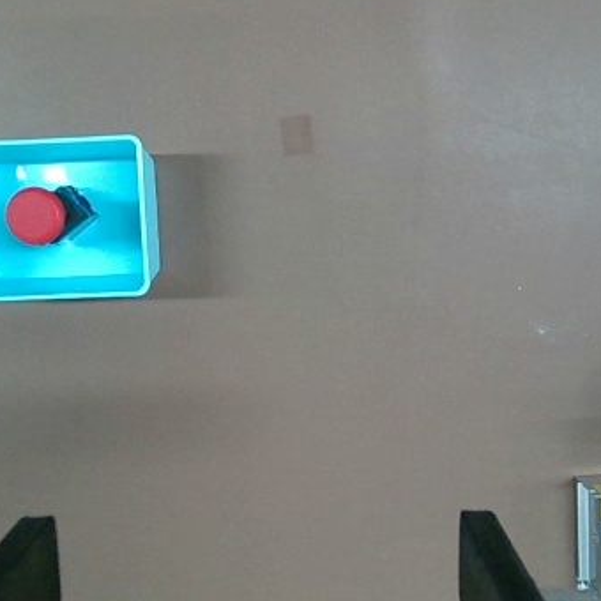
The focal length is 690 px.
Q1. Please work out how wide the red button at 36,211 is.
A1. 0.039 m

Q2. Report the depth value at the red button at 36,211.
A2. 0.442 m

